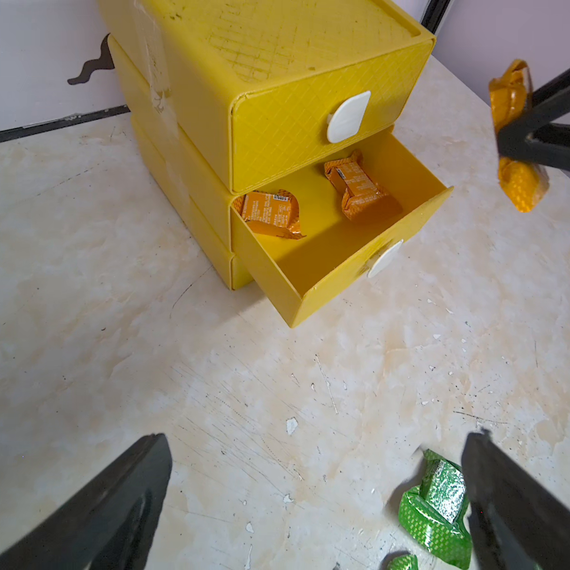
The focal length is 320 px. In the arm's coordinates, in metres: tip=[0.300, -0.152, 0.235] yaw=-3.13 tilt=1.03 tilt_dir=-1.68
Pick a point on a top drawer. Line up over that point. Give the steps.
Top drawer: at (252, 70)
Where the gripper would land: (261, 471)
Gap right in the picture ~ -0.032 m
Gap up in the picture ~ 0.178 m
Picture right, in the arm's axes = (cos(yaw), sin(yaw)) = (cos(-3.13), sin(-3.13)) = (-1.000, -0.012)
Picture up, in the arm's axes = (-sin(yaw), cos(yaw)) = (0.012, -1.000)
Move = gap right * picture right + gap up * picture up = -0.032 * (-1.000, -0.012) + 0.178 * (0.012, -1.000) = (0.034, -0.178) m
Goal = tip + move = (0.300, -0.152) + (0.034, -0.178) = (0.334, -0.330) m
Length of the move = sqrt(0.034**2 + (-0.178)**2) = 0.181 m
Lined up before the move (within 0.02 m)? 0.181 >= 0.02, so no
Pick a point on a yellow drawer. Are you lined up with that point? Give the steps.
Yellow drawer: at (227, 264)
Where the gripper would land: (261, 471)
Gap right in the picture ~ -0.047 m
Gap up in the picture ~ 0.158 m
Picture right, in the arm's axes = (cos(yaw), sin(yaw)) = (cos(-3.13), sin(-3.13)) = (-1.000, -0.012)
Picture up, in the arm's axes = (-sin(yaw), cos(yaw)) = (0.012, -1.000)
Move = gap right * picture right + gap up * picture up = -0.047 * (-1.000, -0.012) + 0.158 * (0.012, -1.000) = (0.049, -0.157) m
Goal = tip + move = (0.300, -0.152) + (0.049, -0.157) = (0.349, -0.309) m
Length of the move = sqrt(0.049**2 + (-0.157)**2) = 0.164 m
Lined up (within 0.02 m)? 0.164 >= 0.02, so no
